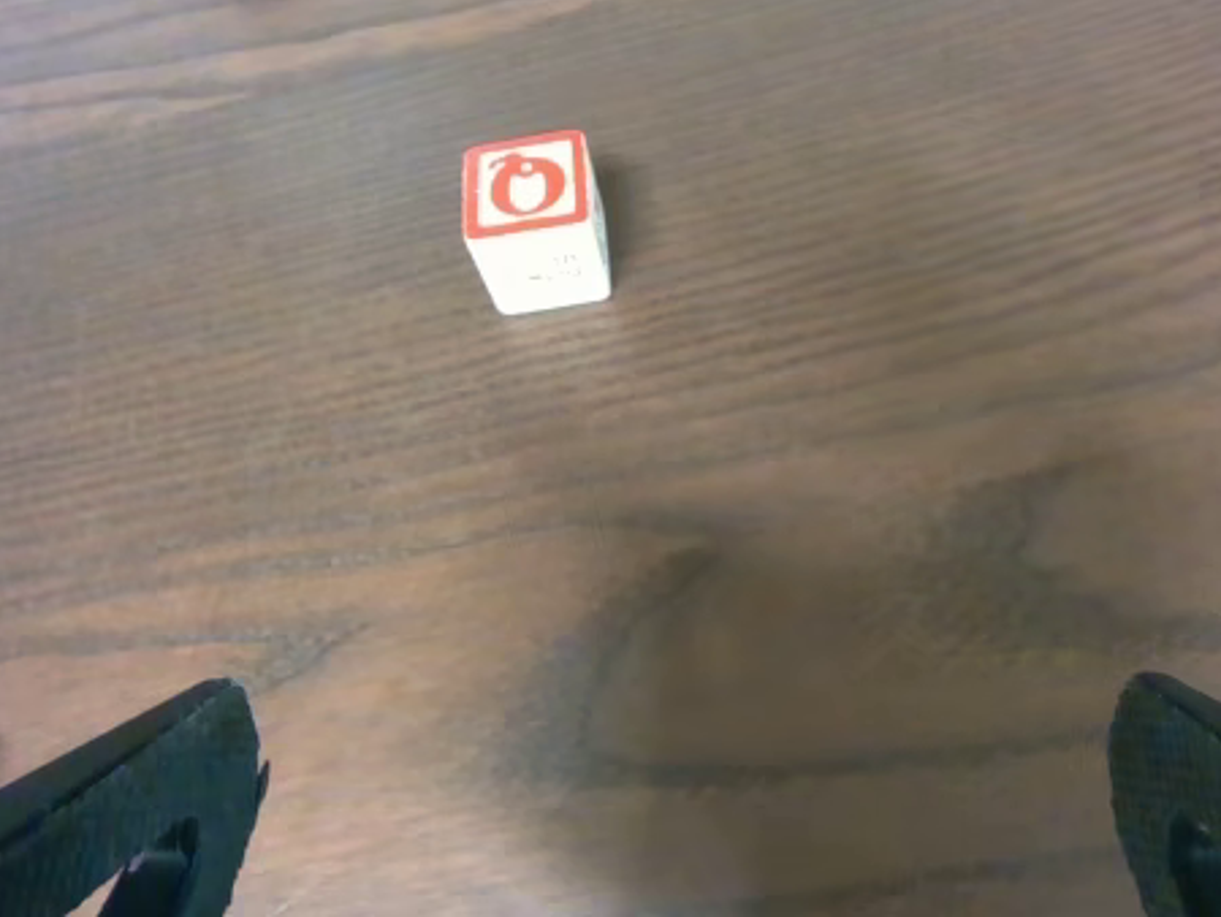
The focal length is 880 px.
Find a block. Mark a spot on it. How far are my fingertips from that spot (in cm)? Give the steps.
Where the fingertips would meet: pixel (668, 748), depth ≈ 9.5 cm
Block: pixel (530, 193), depth ≈ 20.6 cm
Forward = object depth - fingertip depth = 20.6 - 9.5 = 11.1 cm
Right of the fingertips ≈ -3.3 cm
Down from the fingertips ≈ -8.9 cm
Distance = sqrt(forward^2 + right^2 + down^2) = sqrt(11.1^2 + (-3.3)^2 + (-8.9)^2) = 14.6 cm
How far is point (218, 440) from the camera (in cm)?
21.9
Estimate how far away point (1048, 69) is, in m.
0.245
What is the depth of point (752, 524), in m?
0.195
